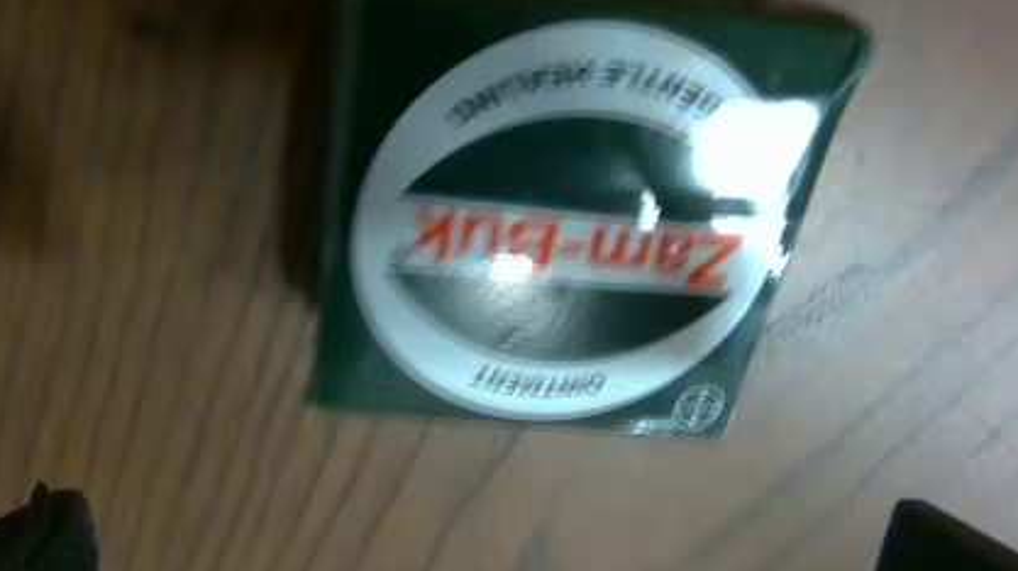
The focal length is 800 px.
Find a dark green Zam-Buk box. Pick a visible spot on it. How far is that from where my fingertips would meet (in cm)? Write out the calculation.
Where the fingertips would meet: pixel (484, 561), depth ~ 9.5 cm
Dark green Zam-Buk box: pixel (587, 125), depth ~ 9.3 cm
Forward = object depth - fingertip depth = 9.3 - 9.5 = -0.2 cm
Right of the fingertips ~ 1.2 cm
Down from the fingertips ~ -5.2 cm
Distance = sqrt(forward**2 + right**2 + down**2) = sqrt((-0.2)**2 + 1.2**2 + (-5.2)**2) = 5.3 cm
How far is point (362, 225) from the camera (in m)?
0.10
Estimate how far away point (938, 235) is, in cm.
14.0
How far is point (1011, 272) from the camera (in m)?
0.15
